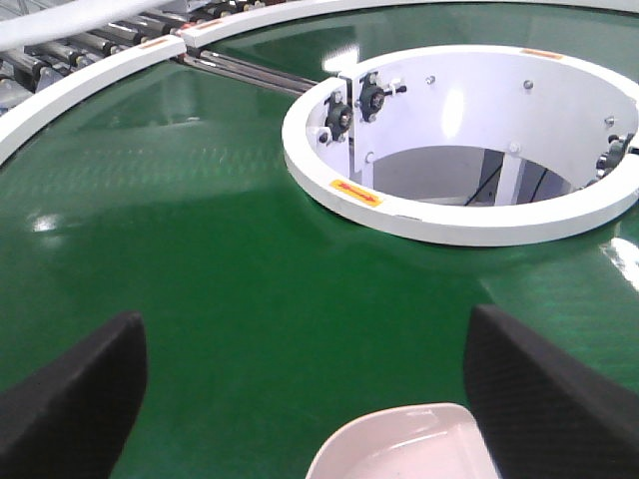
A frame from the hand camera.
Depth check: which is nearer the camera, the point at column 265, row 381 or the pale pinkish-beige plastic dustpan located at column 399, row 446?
the pale pinkish-beige plastic dustpan located at column 399, row 446

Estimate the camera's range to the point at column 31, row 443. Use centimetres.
7.0 cm

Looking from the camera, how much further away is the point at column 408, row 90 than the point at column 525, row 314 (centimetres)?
54.0 cm

